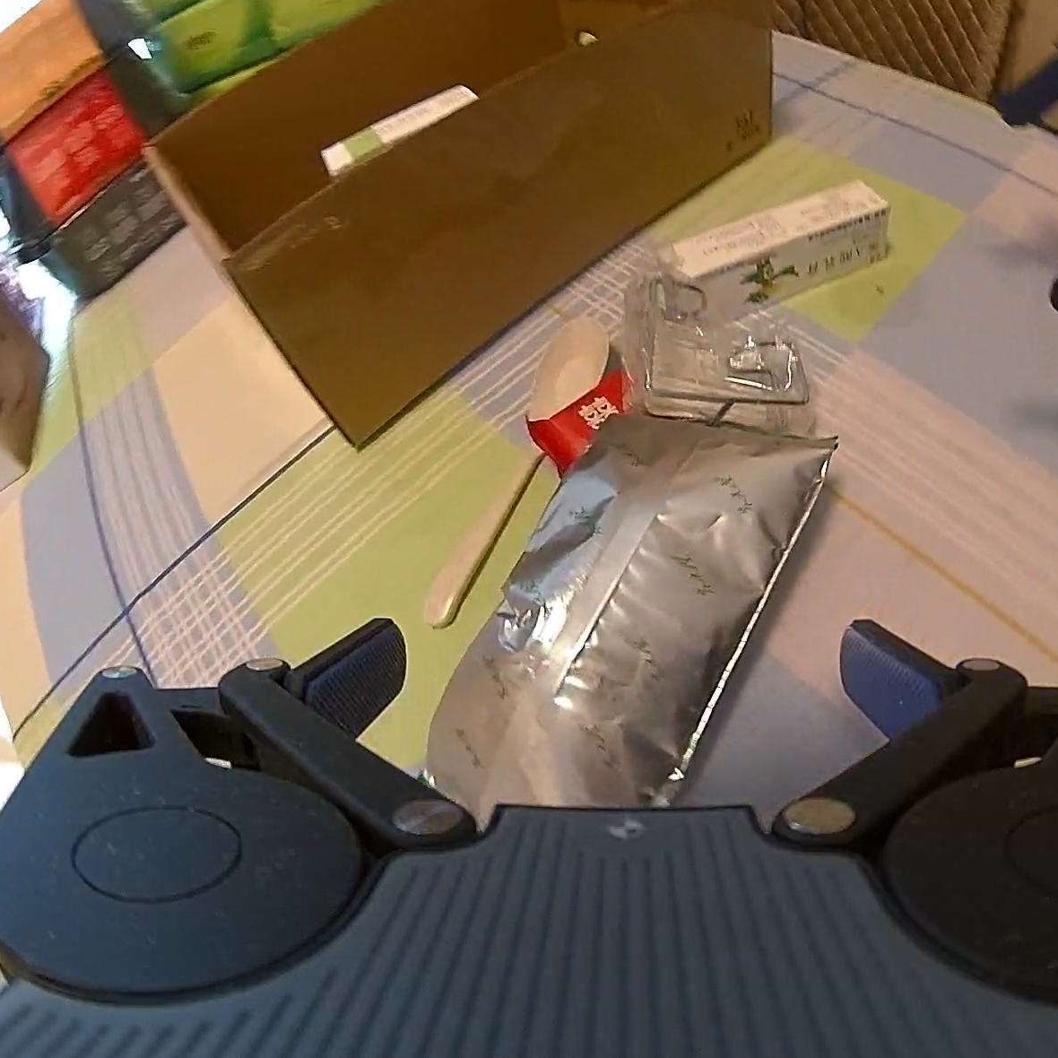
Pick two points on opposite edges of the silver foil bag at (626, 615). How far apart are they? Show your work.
Real span ≈ 7.8 cm
Edges: (516, 564), (733, 666)
Span in the image = √((733 - 516)² + (666 - 564)²) = 240 px
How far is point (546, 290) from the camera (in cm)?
34.8
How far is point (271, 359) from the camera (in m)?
0.362
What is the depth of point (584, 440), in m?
0.272
